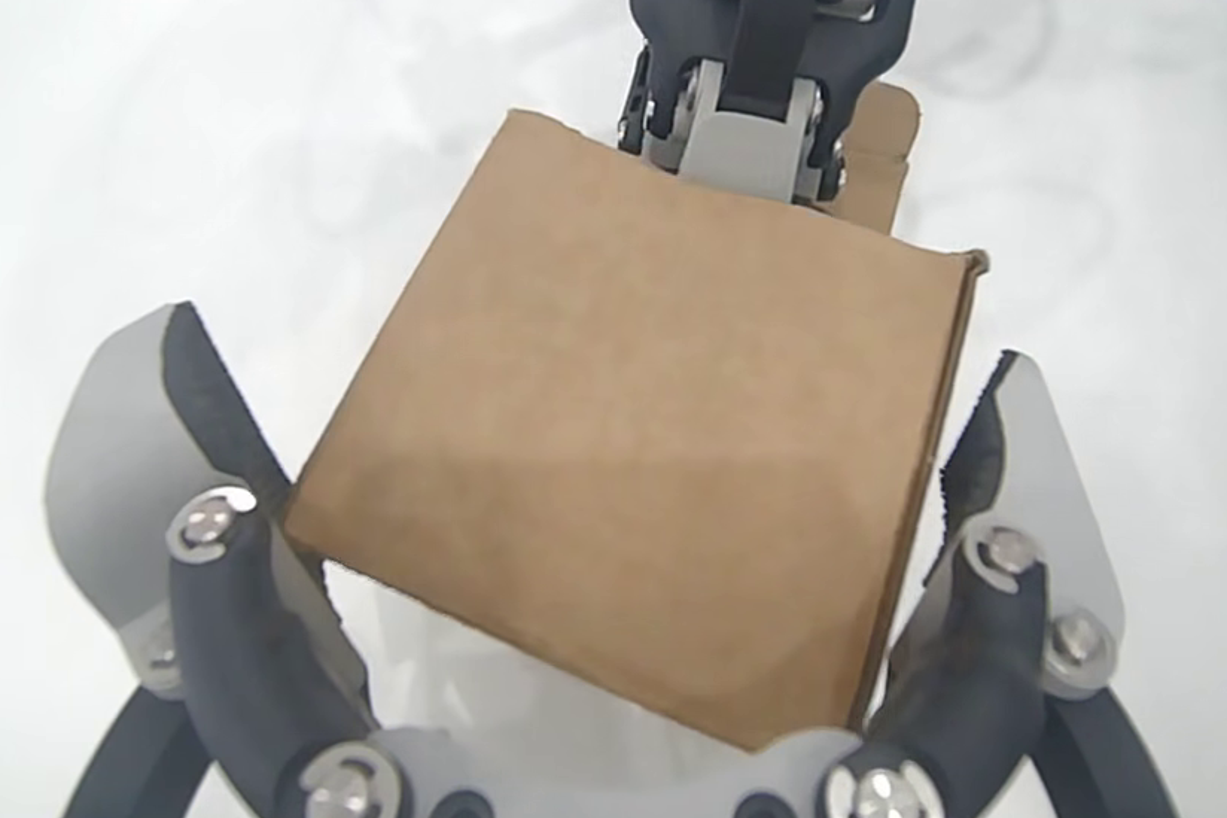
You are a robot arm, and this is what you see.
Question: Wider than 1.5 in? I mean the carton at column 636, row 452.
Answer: Yes.

